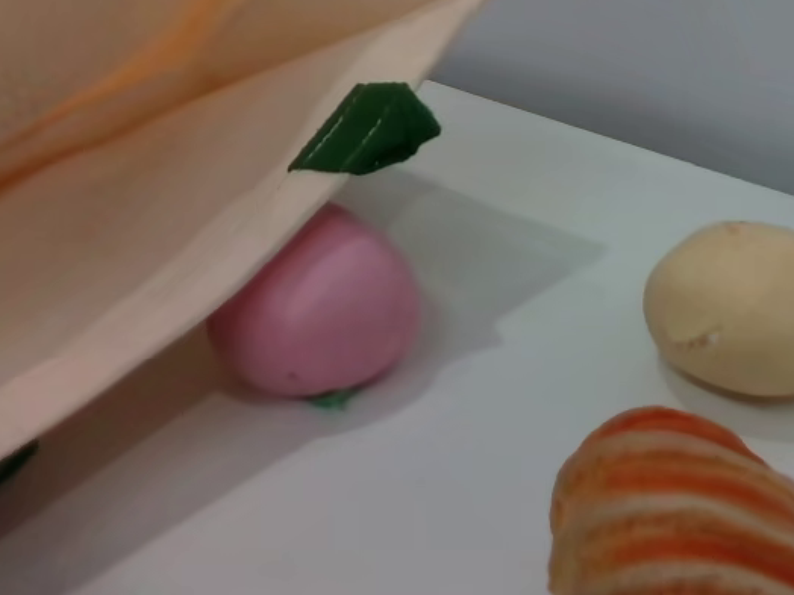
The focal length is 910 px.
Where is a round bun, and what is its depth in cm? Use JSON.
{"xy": [753, 306], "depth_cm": 26.2}
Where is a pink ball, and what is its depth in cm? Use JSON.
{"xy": [314, 303], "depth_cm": 26.7}
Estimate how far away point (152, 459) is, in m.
0.28
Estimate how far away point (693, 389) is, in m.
0.29
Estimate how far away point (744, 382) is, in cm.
27.2
